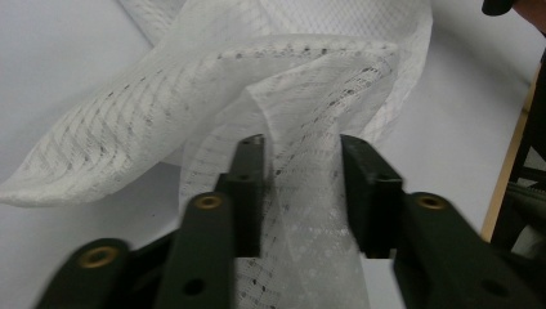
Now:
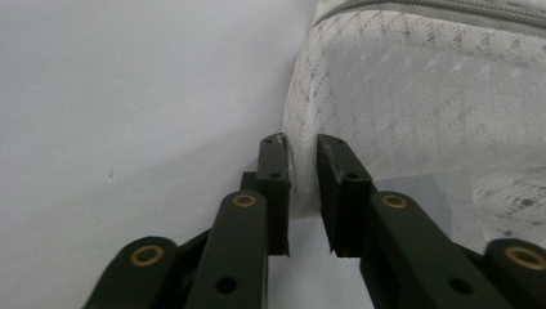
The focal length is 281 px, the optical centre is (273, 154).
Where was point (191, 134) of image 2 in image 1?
out of view
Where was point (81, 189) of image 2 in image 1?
out of view
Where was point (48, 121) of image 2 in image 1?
out of view
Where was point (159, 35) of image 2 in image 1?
out of view
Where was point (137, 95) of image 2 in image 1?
out of view
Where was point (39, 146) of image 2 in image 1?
out of view
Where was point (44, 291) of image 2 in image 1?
out of view
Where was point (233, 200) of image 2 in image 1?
on the gripper
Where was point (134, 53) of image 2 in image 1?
out of view
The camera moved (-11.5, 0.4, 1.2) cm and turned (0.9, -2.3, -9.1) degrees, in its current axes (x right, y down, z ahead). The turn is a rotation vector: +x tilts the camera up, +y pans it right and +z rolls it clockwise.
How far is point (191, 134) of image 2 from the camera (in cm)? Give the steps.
Same point in image 1: out of view, so can't triangulate
Depth by eye ≈ 10.9 cm
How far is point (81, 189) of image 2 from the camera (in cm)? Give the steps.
Same point in image 1: out of view, so can't triangulate
Depth by eye ≈ 9.1 cm
